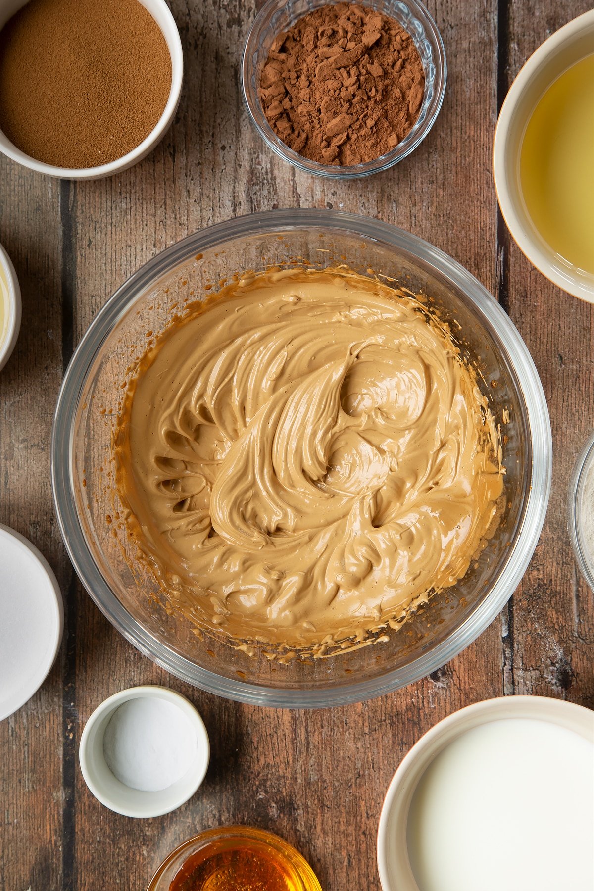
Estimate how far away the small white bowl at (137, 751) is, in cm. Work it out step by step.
Endpoints: (144, 685), (144, 818)
Real size ≈ 6.5 cm
Size in pixels = 818 − 685 = 133 px
Focal length ≈ 1810 px
Depth = focal length × real size / size in pixels = 1810 × 6.5 / 133 = 88.5 cm
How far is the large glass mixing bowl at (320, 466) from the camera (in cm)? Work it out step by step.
Endpoints: (49, 457), (553, 457)
Real size ≈ 24.3 cm
Size in pixels = 553 − 49 = 504 px
Depth = focal length × real size / size in pixels = 1810 × 24.3 / 504 = 87.3 cm
